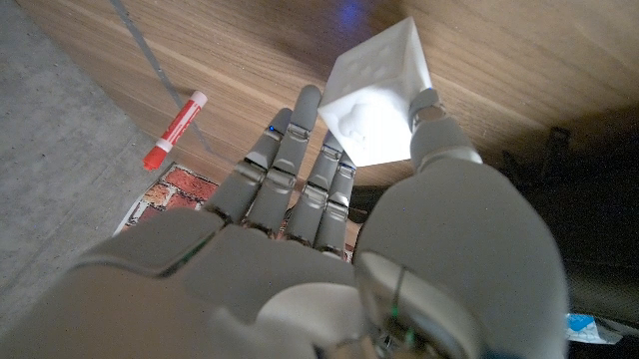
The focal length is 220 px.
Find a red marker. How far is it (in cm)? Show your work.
Pixel: (154, 159)
Opposite edges: (147, 168), (203, 94)
Size in pixels = √((203 − 147)² + (168 − 94)²) = 93 px
Real size ≈ 11.8 cm
Depth = focal length × real size ÷ size in pixels = 220 × 11.8 ÷ 93 = 27.9 cm
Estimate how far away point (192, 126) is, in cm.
43.1
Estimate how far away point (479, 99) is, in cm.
16.8
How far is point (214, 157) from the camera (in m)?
0.534
